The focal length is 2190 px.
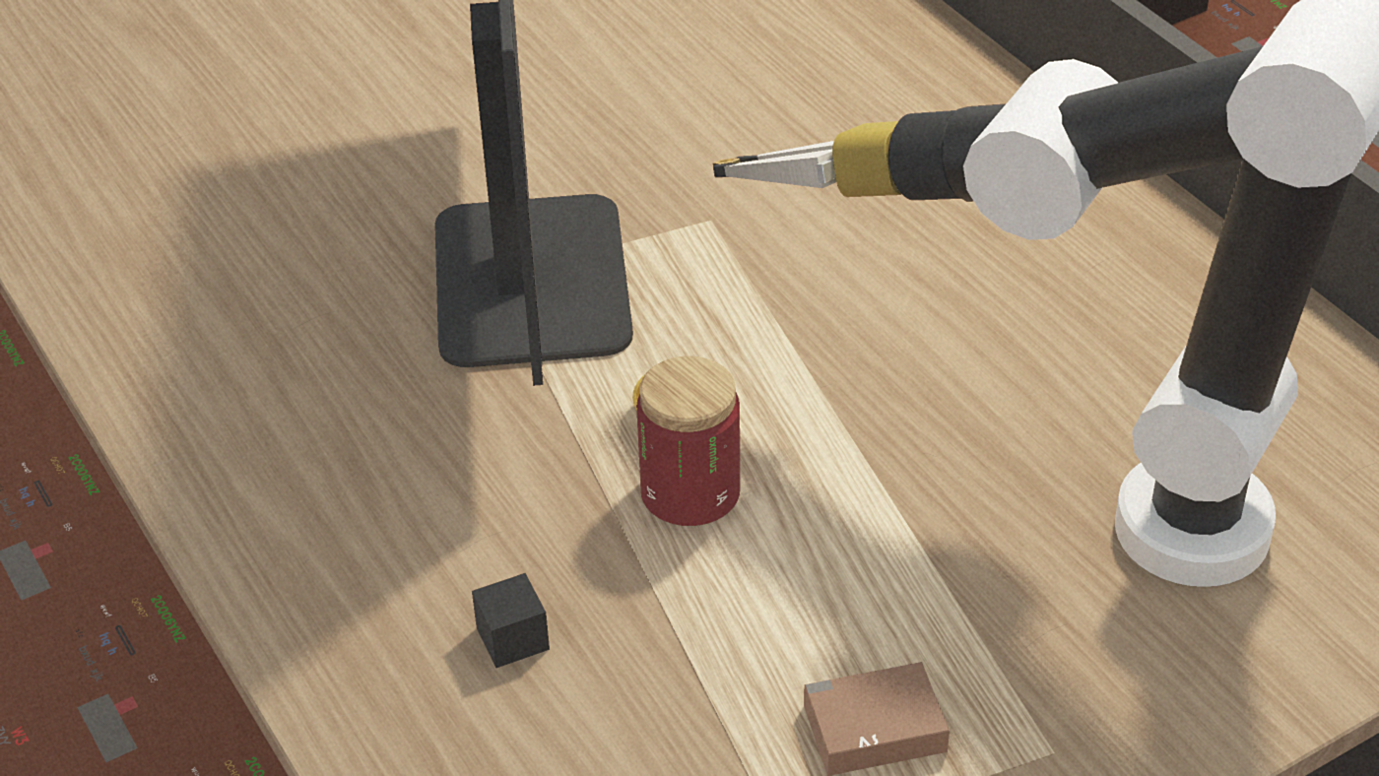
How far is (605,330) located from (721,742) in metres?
0.45

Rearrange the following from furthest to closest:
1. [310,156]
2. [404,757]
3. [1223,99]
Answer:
[310,156] > [404,757] > [1223,99]

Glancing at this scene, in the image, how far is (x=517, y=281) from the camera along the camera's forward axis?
1.93 metres

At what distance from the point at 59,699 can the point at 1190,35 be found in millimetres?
1928

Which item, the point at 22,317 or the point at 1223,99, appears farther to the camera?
the point at 22,317

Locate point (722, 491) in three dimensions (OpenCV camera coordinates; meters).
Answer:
(0.026, 0.082, 1.726)

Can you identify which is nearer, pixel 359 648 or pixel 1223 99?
pixel 1223 99

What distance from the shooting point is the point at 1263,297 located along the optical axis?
4.958 feet

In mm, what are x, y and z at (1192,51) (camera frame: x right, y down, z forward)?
(455, -305, 1979)

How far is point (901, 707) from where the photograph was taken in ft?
5.17

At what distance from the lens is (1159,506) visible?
169.4cm

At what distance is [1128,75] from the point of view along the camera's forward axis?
2.06 meters

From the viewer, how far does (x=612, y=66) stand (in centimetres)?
221.7

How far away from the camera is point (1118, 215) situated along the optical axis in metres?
2.03

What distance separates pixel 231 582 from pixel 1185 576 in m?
0.74

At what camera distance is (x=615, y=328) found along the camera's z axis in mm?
1908

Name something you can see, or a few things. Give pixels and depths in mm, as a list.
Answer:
- box [876,718]: 1571 mm
- jar [689,440]: 1675 mm

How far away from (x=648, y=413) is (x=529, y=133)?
0.54 metres
